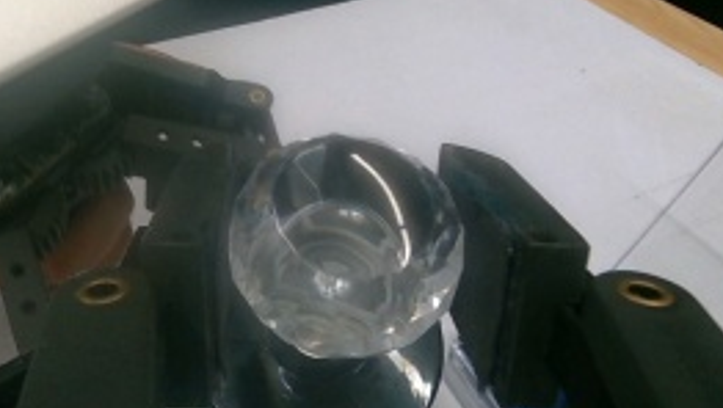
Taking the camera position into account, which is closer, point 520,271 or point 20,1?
point 520,271

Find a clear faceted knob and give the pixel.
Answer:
(340,246)

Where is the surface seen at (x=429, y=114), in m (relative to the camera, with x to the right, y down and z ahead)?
(0.043, -0.059, 0.397)

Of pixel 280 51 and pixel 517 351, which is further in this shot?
pixel 280 51

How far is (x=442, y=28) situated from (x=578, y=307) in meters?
0.428

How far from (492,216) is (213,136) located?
111mm

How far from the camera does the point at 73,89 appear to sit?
144 millimetres

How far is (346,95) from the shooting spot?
406 millimetres

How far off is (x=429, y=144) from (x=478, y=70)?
0.097 metres

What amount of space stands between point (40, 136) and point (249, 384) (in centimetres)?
8.9

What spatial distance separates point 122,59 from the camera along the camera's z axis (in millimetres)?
162

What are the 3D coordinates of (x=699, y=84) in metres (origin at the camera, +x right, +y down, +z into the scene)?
(0.234, -0.084, 0.444)

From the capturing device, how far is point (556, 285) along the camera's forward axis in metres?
0.079

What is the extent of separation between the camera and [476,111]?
1.320 ft

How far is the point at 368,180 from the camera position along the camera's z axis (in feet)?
0.295

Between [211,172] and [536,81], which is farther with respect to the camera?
[536,81]

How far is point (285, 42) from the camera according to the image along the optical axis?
45.0cm

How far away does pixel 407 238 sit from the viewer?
87 millimetres
